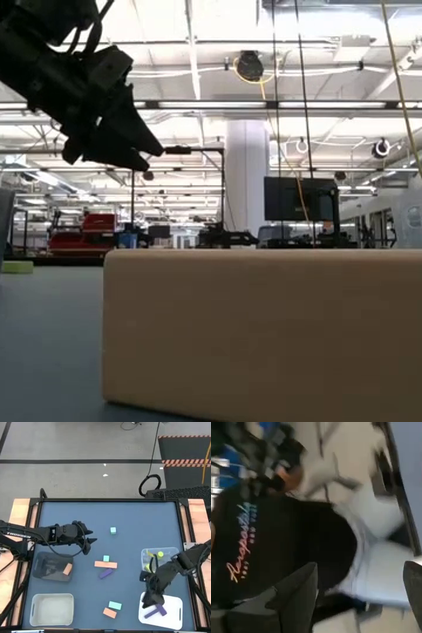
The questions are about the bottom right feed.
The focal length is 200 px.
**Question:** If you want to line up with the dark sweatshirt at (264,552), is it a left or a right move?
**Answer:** The answer is left.

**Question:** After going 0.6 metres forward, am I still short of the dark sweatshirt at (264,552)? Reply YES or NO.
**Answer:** NO

